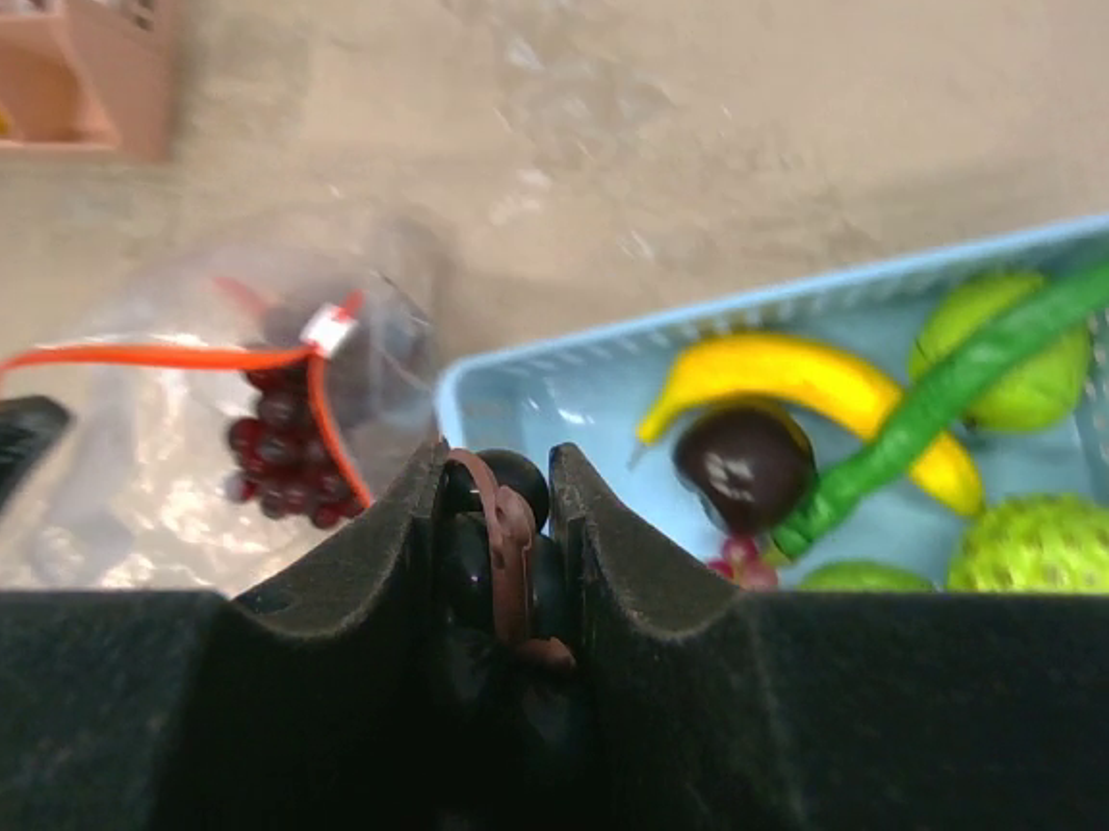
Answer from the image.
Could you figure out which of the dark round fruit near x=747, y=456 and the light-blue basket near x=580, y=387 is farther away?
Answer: The light-blue basket
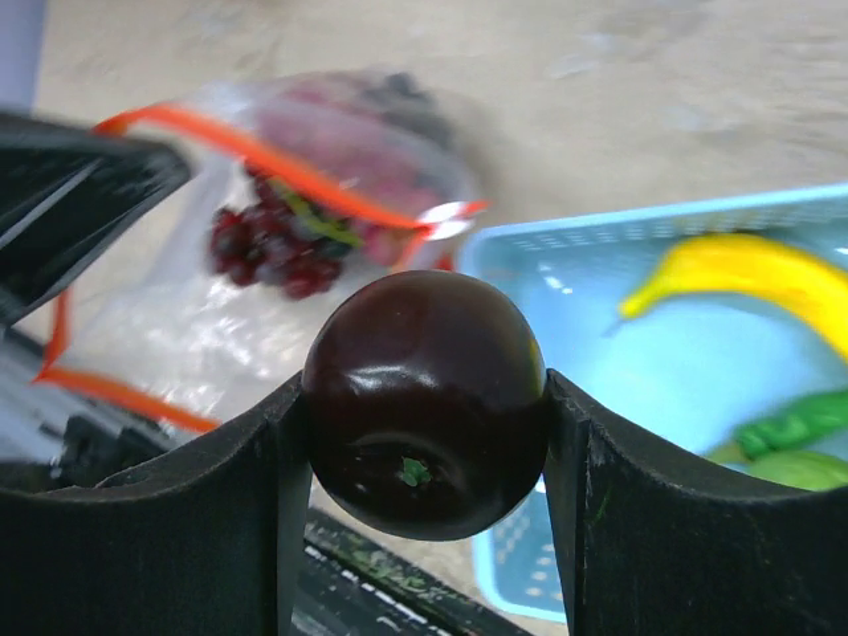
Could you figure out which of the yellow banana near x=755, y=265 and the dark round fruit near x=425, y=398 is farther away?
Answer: The yellow banana
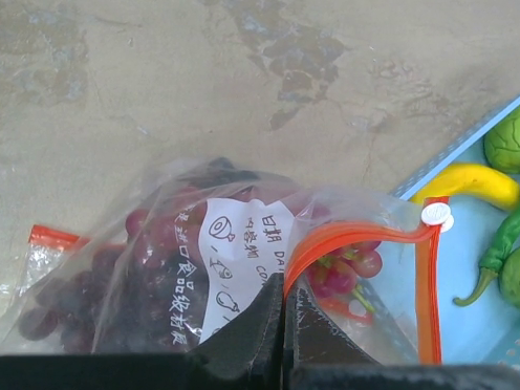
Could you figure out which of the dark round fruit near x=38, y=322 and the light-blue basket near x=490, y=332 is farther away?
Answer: The light-blue basket
